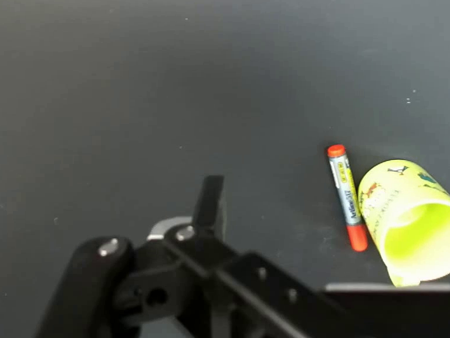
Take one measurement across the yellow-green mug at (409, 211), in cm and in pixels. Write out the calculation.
Actual size: about 12.4 cm
Opposite edges: (387, 161), (439, 277)
Apparent size = sqrt((439 - 387)^2 + (277 - 161)^2) = 127 px
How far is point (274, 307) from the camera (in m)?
0.082
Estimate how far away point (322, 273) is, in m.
0.516
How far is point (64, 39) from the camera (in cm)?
41.4
